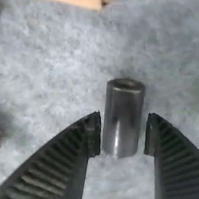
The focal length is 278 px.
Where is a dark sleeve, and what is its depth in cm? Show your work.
Location: (123, 115)
Opposite edges: (103, 116), (141, 119)
Size in the image = √((141 − 103)² + (119 − 116)²) = 38 px
Physical size ≈ 1.7 cm
Depth = focal length × physical size ÷ size in the image = 278 × 1.7 ÷ 38 = 12.4 cm
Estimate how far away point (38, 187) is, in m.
0.09
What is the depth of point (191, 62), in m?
0.14
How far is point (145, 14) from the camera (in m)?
0.13
